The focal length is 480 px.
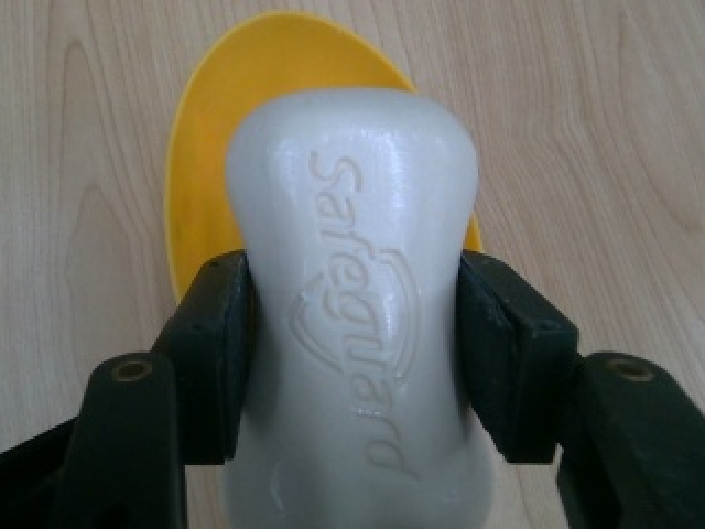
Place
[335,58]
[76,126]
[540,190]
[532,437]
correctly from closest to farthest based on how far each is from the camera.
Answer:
[532,437] < [335,58] < [76,126] < [540,190]

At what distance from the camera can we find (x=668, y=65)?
0.692 ft

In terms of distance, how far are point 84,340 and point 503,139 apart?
0.170 metres

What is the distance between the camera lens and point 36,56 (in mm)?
169

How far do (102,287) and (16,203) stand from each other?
1.71 inches

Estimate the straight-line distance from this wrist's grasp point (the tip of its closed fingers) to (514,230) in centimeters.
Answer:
9.7

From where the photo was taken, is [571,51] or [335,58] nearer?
[335,58]

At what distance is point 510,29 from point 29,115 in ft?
0.627

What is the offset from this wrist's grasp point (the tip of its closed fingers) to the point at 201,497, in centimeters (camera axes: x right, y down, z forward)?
(-4.7, 6.7, 3.5)

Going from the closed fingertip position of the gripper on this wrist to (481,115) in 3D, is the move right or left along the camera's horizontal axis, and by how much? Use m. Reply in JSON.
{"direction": "right", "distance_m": 0.051}

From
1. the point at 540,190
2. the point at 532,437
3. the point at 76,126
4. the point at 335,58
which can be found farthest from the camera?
the point at 540,190

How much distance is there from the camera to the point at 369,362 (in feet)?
0.237

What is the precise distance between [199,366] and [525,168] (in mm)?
163

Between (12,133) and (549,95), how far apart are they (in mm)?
206

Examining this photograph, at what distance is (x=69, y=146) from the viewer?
0.164 meters

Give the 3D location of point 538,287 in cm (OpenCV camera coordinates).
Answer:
(6.8, 0.9, 18.2)

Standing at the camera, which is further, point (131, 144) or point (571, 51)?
point (571, 51)

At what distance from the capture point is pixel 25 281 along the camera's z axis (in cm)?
15.3

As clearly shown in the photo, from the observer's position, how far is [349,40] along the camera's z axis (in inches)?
4.99

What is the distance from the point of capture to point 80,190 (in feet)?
0.531

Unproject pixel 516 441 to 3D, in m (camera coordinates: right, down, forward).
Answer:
(0.023, 0.025, 0.070)

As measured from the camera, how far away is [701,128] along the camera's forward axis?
0.207 meters

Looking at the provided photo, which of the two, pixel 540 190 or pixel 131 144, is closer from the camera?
pixel 131 144

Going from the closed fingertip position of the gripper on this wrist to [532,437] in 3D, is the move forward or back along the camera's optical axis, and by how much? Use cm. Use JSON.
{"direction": "back", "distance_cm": 4.2}

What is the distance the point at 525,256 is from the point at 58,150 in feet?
0.574

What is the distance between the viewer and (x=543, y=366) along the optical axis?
6.8 centimetres

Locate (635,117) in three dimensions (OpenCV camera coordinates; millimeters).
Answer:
(114, -59, 203)
